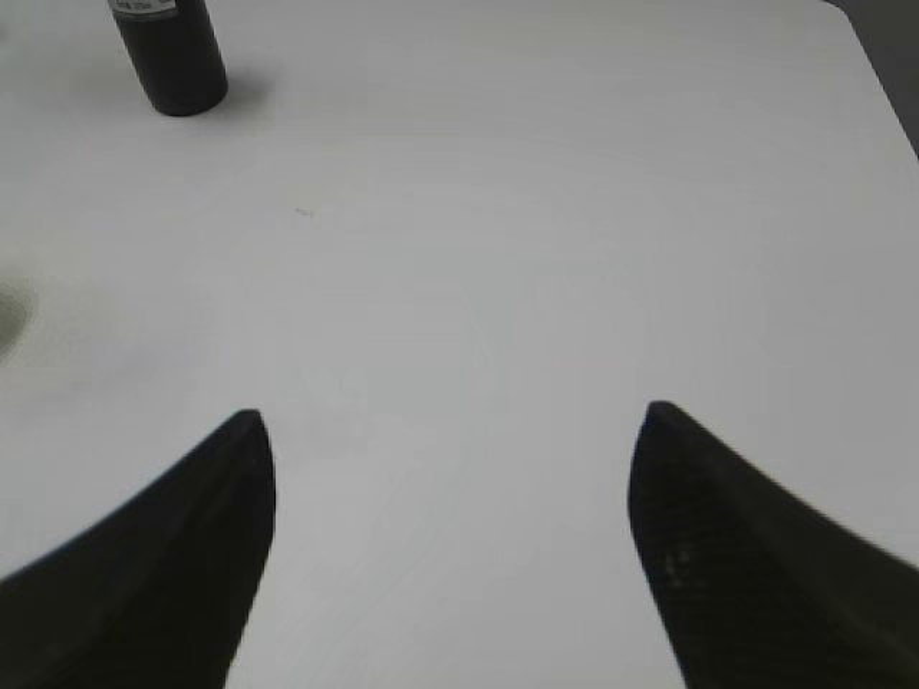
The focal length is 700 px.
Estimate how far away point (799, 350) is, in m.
0.378
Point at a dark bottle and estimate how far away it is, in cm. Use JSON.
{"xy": [167, 35], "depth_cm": 45.9}
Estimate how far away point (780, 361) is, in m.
0.375
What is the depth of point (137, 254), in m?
0.426
